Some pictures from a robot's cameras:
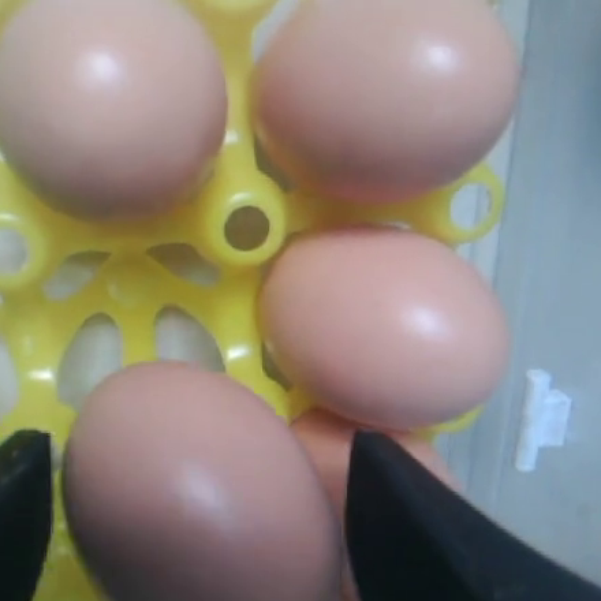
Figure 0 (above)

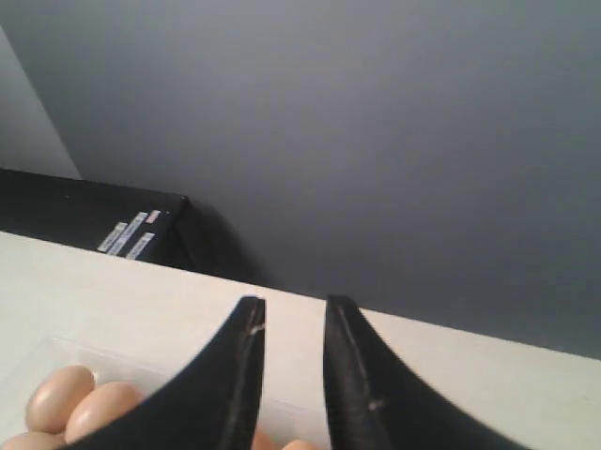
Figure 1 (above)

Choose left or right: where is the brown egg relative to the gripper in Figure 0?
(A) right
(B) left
(B)
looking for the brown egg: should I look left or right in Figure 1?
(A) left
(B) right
(A)
